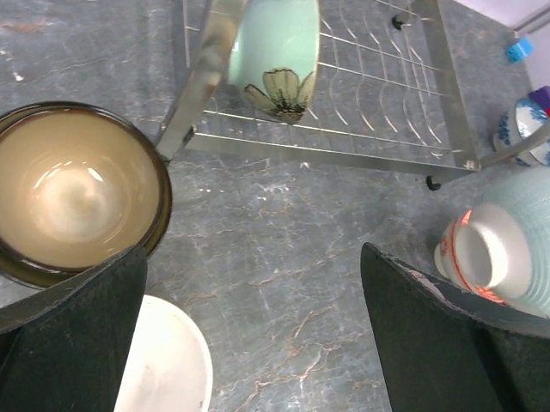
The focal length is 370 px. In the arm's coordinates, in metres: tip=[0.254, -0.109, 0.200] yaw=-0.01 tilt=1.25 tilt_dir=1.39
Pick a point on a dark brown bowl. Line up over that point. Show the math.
Dark brown bowl: pixel (32, 274)
Going straight down, the gripper lands at: (151, 294)
Error right in the picture ≈ -0.084 m
Error up in the picture ≈ 0.003 m
Picture right, in the arm's axes = (cos(yaw), sin(yaw)) = (cos(-0.01), sin(-0.01)) = (1.000, -0.010)
Picture up, in the arm's axes = (-sin(yaw), cos(yaw)) = (0.010, 1.000)
Move = error right * picture right + error up * picture up = -0.084 * (1.000, -0.010) + 0.003 * (0.010, 1.000) = (-0.084, 0.004) m
New position = tip + move = (0.254, -0.109) + (-0.084, 0.004) = (0.170, -0.105) m
Length of the move = sqrt((-0.084)^2 + 0.004^2) = 0.084 m
Already lined up (within 0.02 m)? 0.084 >= 0.02, so no
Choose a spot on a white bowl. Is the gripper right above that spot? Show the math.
White bowl: pixel (168, 369)
Going straight down, the gripper lands at: (151, 294)
Error right in the picture ≈ 0.009 m
Error up in the picture ≈ -0.055 m
Picture right, in the arm's axes = (cos(yaw), sin(yaw)) = (cos(-0.01), sin(-0.01)) = (1.000, -0.010)
Picture up, in the arm's axes = (-sin(yaw), cos(yaw)) = (0.010, 1.000)
Move = error right * picture right + error up * picture up = 0.009 * (1.000, -0.010) + (-0.055) * (0.010, 1.000) = (0.008, -0.055) m
New position = tip + move = (0.254, -0.109) + (0.008, -0.055) = (0.262, -0.164) m
Length of the move = sqrt(0.008^2 + (-0.055)^2) = 0.056 m
Lined up (within 0.02 m)? 0.056 >= 0.02, so no
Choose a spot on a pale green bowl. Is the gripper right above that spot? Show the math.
Pale green bowl: pixel (274, 55)
Going straight down, the gripper lands at: (151, 294)
Error right in the picture ≈ 0.050 m
Error up in the picture ≈ 0.168 m
Picture right, in the arm's axes = (cos(yaw), sin(yaw)) = (cos(-0.01), sin(-0.01)) = (1.000, -0.010)
Picture up, in the arm's axes = (-sin(yaw), cos(yaw)) = (0.010, 1.000)
Move = error right * picture right + error up * picture up = 0.050 * (1.000, -0.010) + 0.168 * (0.010, 1.000) = (0.052, 0.168) m
New position = tip + move = (0.254, -0.109) + (0.052, 0.168) = (0.306, 0.059) m
Length of the move = sqrt(0.052^2 + 0.168^2) = 0.176 m
Lined up (within 0.02 m)? 0.176 >= 0.02, so no
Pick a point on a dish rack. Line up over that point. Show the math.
Dish rack: pixel (383, 122)
Going straight down, the gripper lands at: (151, 294)
Error right in the picture ≈ 0.289 m
Error up in the picture ≈ 0.239 m
Picture right, in the arm's axes = (cos(yaw), sin(yaw)) = (cos(-0.01), sin(-0.01)) = (1.000, -0.010)
Picture up, in the arm's axes = (-sin(yaw), cos(yaw)) = (0.010, 1.000)
Move = error right * picture right + error up * picture up = 0.289 * (1.000, -0.010) + 0.239 * (0.010, 1.000) = (0.291, 0.236) m
New position = tip + move = (0.254, -0.109) + (0.291, 0.236) = (0.545, 0.127) m
Length of the move = sqrt(0.291^2 + 0.236^2) = 0.375 m
Already lined up (within 0.02 m)? 0.375 >= 0.02, so no
